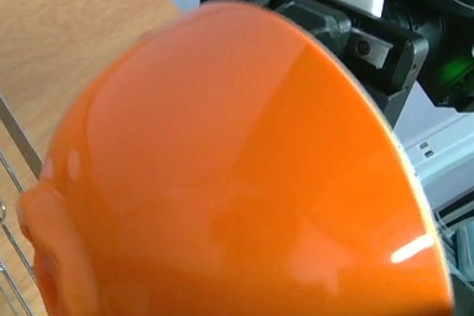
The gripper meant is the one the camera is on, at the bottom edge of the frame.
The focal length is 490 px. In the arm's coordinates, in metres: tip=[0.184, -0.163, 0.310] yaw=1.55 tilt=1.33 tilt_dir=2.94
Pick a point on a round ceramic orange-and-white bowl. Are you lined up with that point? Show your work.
Round ceramic orange-and-white bowl: at (245, 238)
Where the gripper would land if it went straight down: below the image
Gap right in the image ≈ -0.009 m
Gap up in the image ≈ 0.000 m
Image right, in the arm's axes = (cos(yaw), sin(yaw)) = (cos(1.55), sin(1.55)) = (0.021, 1.000)
Image up, in the arm's axes = (-sin(yaw), cos(yaw)) = (-1.000, 0.021)
Move = gap right × image right + gap up × image up = -0.009 × (0.021, 1.000) + 0.000 × (-1.000, 0.021) = (0.000, -0.009) m
Target = tip + move = (0.184, -0.163) + (0.000, -0.009) = (0.184, -0.172) m
Distance to move = √(0.000² + (-0.009)²) = 0.009 m
Lined up (within 0.02 m)? 0.009 < 0.02, so yes
